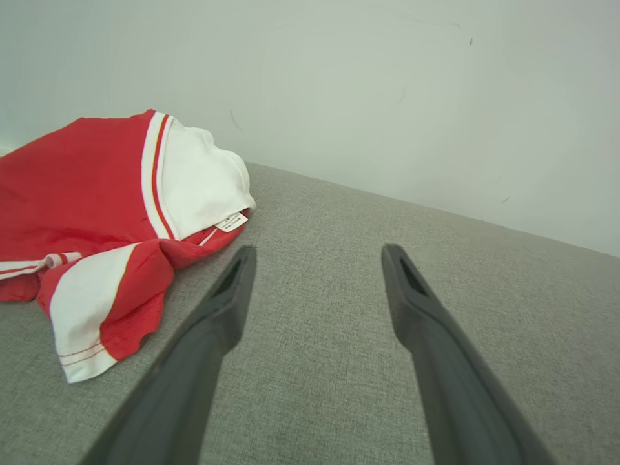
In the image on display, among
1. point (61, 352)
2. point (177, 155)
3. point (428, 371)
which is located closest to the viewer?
point (428, 371)

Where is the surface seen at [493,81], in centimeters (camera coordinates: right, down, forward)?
(30.5, -25.2, 50.6)

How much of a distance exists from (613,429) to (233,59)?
66.3 cm

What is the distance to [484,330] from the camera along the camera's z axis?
9.82 inches

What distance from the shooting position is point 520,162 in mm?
560

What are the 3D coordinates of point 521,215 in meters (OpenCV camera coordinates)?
(0.414, -0.033, 0.606)

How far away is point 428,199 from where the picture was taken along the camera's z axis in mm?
617

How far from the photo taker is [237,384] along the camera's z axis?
0.191 meters

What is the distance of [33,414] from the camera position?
0.167 metres

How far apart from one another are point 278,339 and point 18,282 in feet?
0.604

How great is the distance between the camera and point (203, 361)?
7.0 cm

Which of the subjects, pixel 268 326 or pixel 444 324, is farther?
pixel 268 326

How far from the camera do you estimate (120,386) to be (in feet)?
0.597

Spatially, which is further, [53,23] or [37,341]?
[53,23]

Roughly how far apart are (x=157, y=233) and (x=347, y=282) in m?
0.159

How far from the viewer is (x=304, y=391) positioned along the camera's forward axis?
19.3cm

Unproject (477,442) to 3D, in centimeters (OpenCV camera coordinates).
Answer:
(2.9, 3.6, 5.3)

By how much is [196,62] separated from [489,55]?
0.505 metres

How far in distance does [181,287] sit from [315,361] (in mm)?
114

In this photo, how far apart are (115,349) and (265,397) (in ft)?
0.309

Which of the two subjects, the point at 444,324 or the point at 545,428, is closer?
the point at 444,324

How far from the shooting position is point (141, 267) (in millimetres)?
195

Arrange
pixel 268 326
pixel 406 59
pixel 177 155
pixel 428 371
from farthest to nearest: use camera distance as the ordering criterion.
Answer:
pixel 406 59, pixel 177 155, pixel 268 326, pixel 428 371
